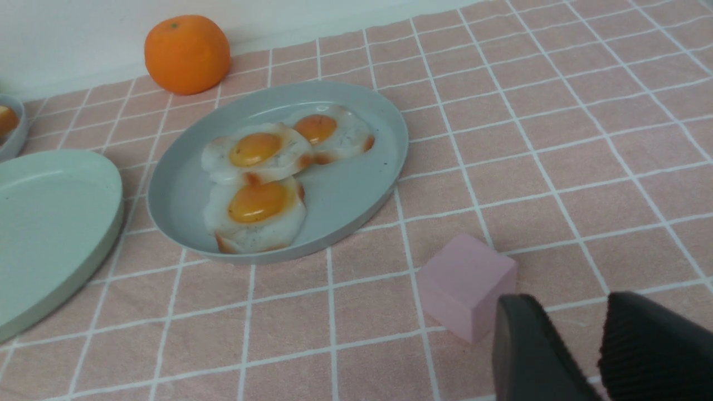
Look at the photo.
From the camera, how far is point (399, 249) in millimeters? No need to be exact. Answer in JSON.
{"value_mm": 300}
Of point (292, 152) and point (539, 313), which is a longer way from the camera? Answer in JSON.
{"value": "point (292, 152)"}
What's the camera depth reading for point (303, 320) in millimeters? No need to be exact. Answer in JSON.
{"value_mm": 277}
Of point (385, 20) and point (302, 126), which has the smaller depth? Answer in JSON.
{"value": "point (302, 126)"}
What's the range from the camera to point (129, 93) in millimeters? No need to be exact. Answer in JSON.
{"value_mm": 504}
